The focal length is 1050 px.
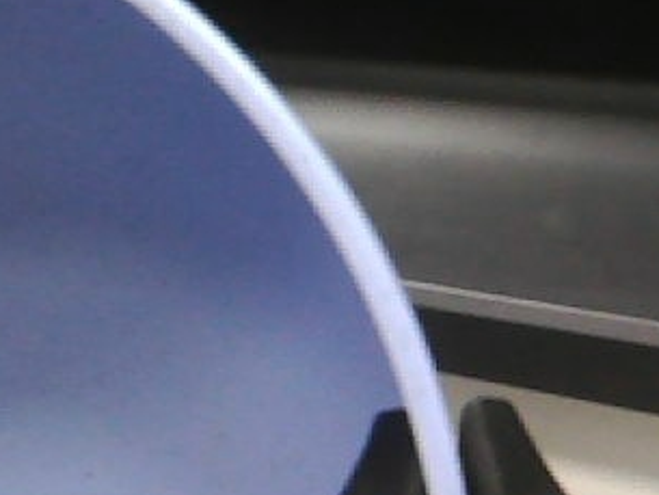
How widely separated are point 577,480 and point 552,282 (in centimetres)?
8.1

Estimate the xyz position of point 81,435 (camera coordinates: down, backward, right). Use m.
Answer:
(0.026, -0.154, -0.034)

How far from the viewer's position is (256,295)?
14.0 centimetres

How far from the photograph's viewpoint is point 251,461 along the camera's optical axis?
0.14 meters

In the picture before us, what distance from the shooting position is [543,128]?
377 millimetres

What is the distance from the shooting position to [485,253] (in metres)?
0.35

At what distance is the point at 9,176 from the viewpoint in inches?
5.79

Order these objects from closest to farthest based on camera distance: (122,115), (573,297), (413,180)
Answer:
(122,115) → (573,297) → (413,180)

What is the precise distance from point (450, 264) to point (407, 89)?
87 mm

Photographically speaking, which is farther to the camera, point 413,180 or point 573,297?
point 413,180

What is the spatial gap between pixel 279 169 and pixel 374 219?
251mm

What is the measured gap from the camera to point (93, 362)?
0.15 m

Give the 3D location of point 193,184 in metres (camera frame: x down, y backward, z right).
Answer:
(-0.008, -0.138, -0.017)

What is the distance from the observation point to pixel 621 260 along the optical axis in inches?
13.34

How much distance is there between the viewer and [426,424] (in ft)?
0.31

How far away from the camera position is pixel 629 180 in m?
0.35

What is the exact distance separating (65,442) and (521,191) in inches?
9.47

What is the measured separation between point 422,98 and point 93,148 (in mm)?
275

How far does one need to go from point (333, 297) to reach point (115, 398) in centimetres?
3.8

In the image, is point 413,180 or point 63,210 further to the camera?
point 413,180

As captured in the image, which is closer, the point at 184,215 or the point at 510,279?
the point at 184,215

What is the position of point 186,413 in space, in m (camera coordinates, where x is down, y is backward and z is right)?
(0.022, -0.149, -0.019)

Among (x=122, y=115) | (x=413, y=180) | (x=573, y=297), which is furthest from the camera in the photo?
(x=413, y=180)
